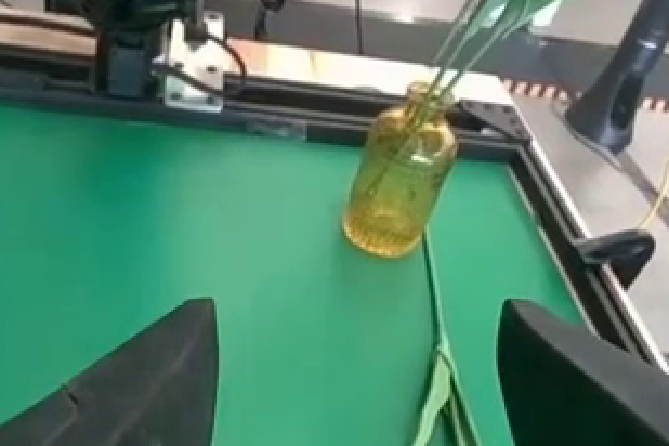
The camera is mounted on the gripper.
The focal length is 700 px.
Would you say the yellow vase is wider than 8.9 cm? no
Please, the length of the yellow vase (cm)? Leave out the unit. 12.4
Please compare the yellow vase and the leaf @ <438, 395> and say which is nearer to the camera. leaf
